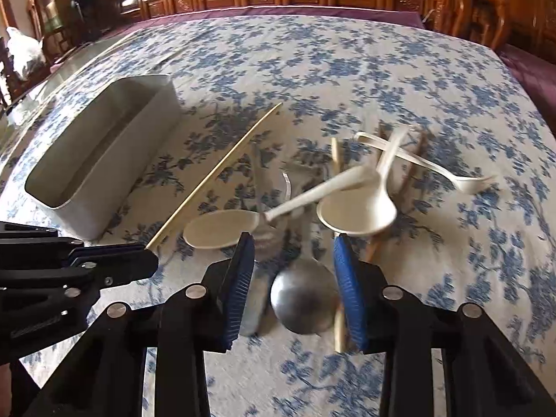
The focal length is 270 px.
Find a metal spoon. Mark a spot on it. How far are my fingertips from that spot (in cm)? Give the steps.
Where the fingertips would meet: at (296, 249), depth ≈ 12.9 cm
Metal spoon: at (304, 291), depth ≈ 16.3 cm
Ahead = object depth - fingertip depth = 16.3 - 12.9 = 3.4 cm
Right of the fingertips ≈ 0.6 cm
Down from the fingertips ≈ 3.9 cm
Total distance = √(ahead² + right² + down²) = √(3.4² + 0.6² + 3.9²) = 5.2 cm
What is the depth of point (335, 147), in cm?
26.0
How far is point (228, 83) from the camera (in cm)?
36.4
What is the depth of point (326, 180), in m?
0.24
